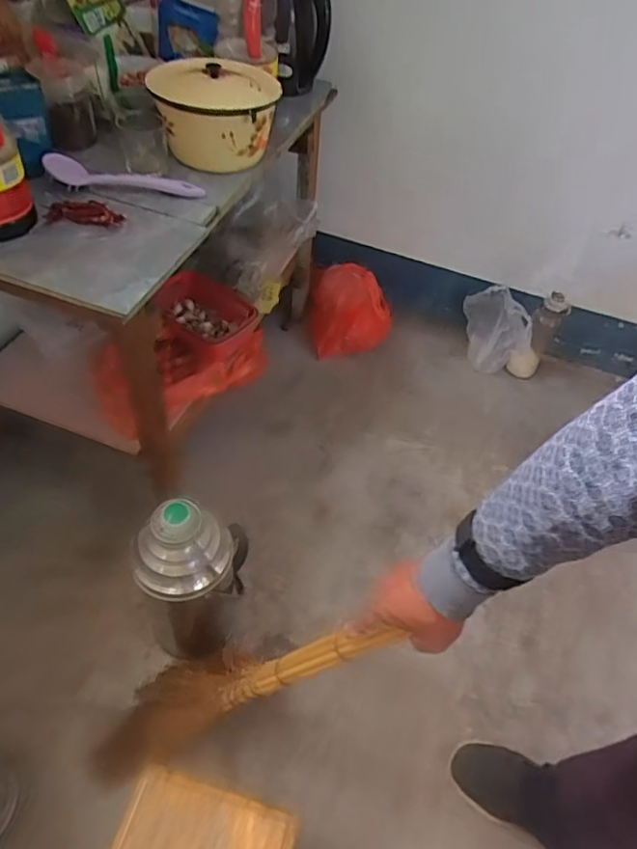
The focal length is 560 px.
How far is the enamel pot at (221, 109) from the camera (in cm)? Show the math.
Edges: (145, 87), (281, 87)
Physical span across the line of sight ≈ 21.6 cm
Span in pixels = 281 - 145 = 136 px
Depth = focal length * physical span / span in pixels = 560 * 21.6 / 136 = 88.9 cm
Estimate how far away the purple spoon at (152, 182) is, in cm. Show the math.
Edges: (41, 161), (204, 197)
Physical span across the line of sight ≈ 24.9 cm
Span in pixels = sqrt((204 - 41)^2 + (197 - 161)^2) = 167 px
Depth = focal length * physical span / span in pixels = 560 * 24.9 / 167 = 83.5 cm
